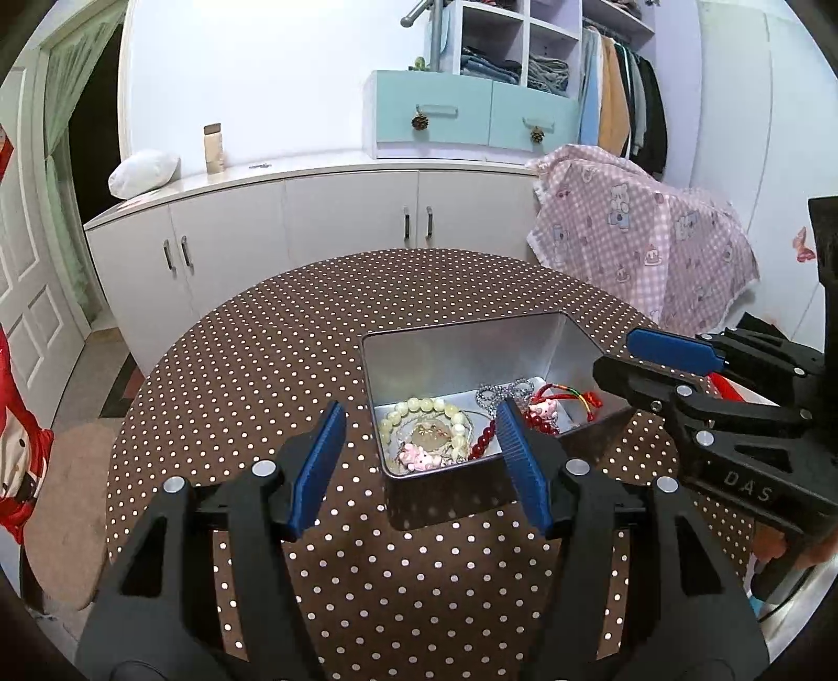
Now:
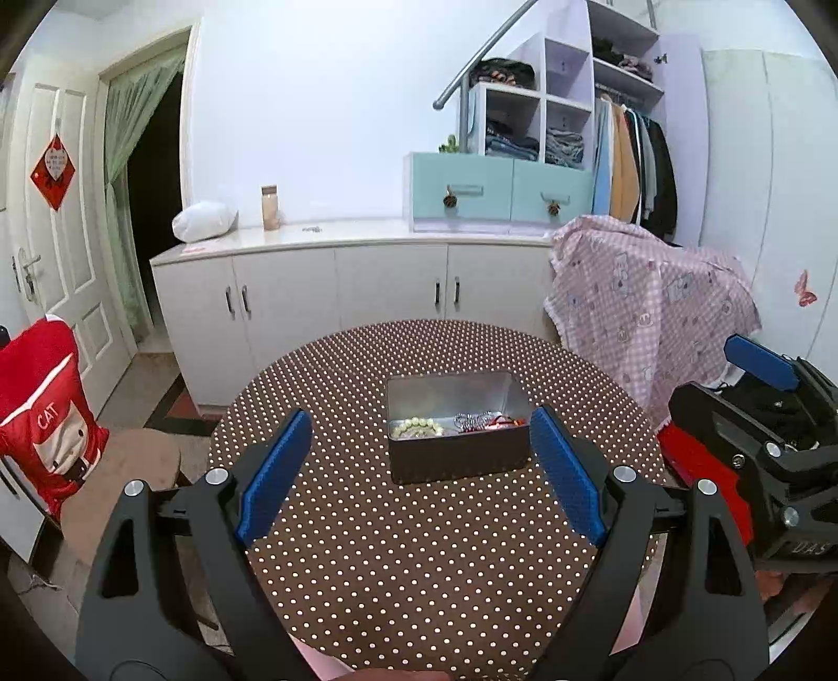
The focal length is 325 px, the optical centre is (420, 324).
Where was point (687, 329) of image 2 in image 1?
[690, 272]
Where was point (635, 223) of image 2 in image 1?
[625, 157]
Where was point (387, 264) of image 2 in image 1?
[347, 195]
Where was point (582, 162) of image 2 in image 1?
[567, 90]
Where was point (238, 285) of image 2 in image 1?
[177, 237]
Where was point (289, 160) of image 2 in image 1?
[235, 95]
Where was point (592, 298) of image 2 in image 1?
[584, 232]
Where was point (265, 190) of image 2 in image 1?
[207, 129]
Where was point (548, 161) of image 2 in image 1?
[530, 86]
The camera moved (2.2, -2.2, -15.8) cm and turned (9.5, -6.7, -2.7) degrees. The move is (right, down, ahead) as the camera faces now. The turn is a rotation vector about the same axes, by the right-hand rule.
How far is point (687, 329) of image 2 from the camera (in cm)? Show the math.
Match in image 1: (690, 272)
Lens distortion: too large to triangulate
Estimated depth ≈ 76.4 cm
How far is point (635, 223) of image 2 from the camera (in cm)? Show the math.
Match in image 1: (625, 157)
Lens distortion: too large to triangulate
Estimated depth ≈ 108.5 cm
